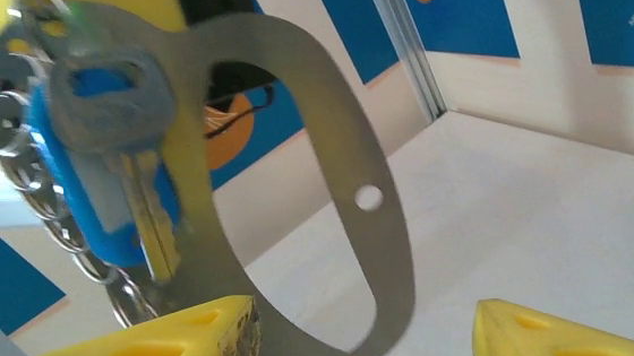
What movement along the gripper's own three axes takes its tips to the key at (67, 170)? No need to be exact. 6 cm to the left; 3 cm up; 1 cm forward
